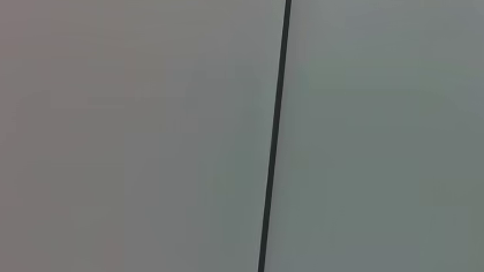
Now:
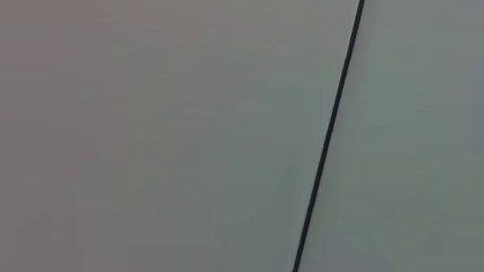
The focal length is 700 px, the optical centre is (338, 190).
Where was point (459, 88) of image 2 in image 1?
out of view
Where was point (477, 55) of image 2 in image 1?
out of view
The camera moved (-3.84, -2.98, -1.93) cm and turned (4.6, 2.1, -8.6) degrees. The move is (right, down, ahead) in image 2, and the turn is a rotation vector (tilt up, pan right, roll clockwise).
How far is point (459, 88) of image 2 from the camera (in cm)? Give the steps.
In image 1: out of view, so can't triangulate
Estimated depth ≈ 50.3 cm
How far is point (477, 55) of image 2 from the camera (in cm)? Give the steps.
In image 1: out of view, so can't triangulate
Estimated depth ≈ 50.8 cm
